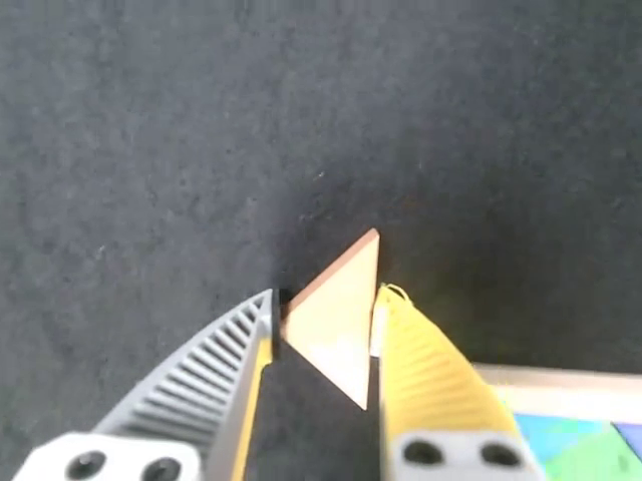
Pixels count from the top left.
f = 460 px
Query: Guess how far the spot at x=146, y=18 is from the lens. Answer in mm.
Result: 92
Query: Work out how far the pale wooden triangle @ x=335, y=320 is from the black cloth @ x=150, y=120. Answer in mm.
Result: 65
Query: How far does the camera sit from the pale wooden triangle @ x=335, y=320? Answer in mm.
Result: 117
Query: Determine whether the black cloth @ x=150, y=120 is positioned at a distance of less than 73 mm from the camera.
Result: No.
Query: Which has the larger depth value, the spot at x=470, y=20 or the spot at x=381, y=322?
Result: spot at x=381, y=322
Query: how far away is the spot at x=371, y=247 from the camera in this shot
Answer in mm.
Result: 110
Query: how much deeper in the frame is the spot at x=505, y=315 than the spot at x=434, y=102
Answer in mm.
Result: 21
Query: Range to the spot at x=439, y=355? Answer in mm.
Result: 101
